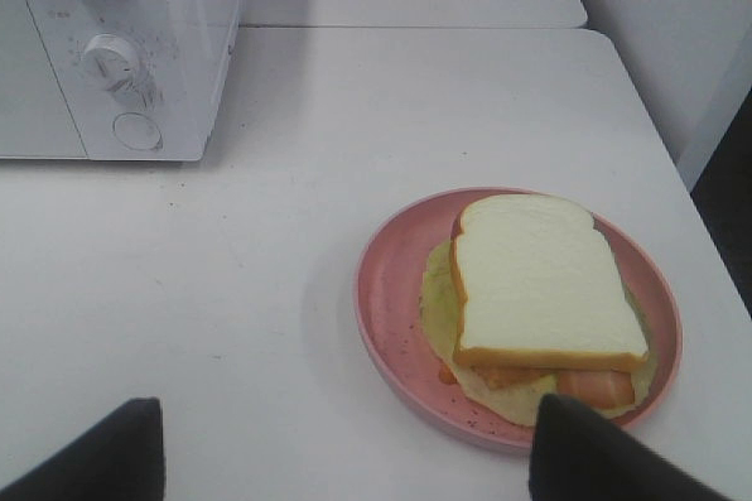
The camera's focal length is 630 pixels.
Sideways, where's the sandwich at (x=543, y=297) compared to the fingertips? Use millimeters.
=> 124 to the right
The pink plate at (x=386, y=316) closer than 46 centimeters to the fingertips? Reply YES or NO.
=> YES.
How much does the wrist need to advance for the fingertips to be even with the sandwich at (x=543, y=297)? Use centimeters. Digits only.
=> 25.0
